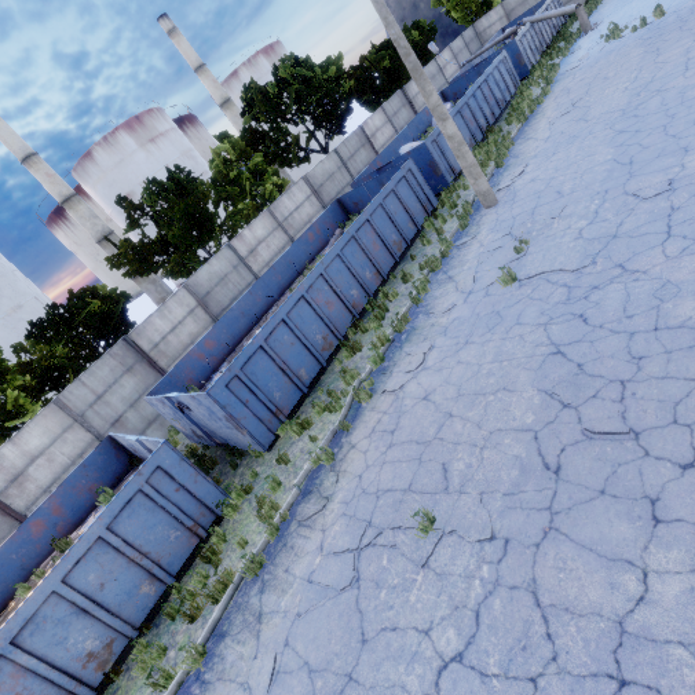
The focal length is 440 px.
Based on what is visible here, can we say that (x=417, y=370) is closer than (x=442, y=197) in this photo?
Yes

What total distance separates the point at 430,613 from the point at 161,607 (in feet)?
18.1

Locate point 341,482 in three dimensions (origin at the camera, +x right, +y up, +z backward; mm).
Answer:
(-109, -2547, -8647)

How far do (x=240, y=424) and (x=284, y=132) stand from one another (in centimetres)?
2310

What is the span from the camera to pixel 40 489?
13.6m

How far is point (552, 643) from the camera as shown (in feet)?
15.7

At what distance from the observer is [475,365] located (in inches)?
345

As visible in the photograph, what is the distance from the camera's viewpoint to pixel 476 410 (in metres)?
7.84

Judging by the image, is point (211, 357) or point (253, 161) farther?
point (253, 161)

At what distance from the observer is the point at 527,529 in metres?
5.79

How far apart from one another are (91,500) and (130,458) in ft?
4.36

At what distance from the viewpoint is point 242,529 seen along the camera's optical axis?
949cm

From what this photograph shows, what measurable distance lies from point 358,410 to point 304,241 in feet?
32.5

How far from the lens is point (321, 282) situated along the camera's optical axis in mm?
12646

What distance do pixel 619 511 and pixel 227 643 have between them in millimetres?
6243

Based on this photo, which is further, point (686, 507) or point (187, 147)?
point (187, 147)

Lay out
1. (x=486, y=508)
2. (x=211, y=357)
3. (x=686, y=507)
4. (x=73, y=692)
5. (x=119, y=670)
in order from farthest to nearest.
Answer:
(x=211, y=357) → (x=119, y=670) → (x=73, y=692) → (x=486, y=508) → (x=686, y=507)

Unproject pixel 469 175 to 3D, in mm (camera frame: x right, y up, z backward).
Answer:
(3876, 5490, -13635)

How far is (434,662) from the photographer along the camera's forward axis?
5.34 metres

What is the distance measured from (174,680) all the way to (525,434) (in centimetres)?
678

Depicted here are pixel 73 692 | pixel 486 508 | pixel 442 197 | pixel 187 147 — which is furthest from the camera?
pixel 187 147

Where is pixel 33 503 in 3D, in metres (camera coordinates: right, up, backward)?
(-9.40, -4.59, -13.43)

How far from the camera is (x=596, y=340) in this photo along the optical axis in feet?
24.1
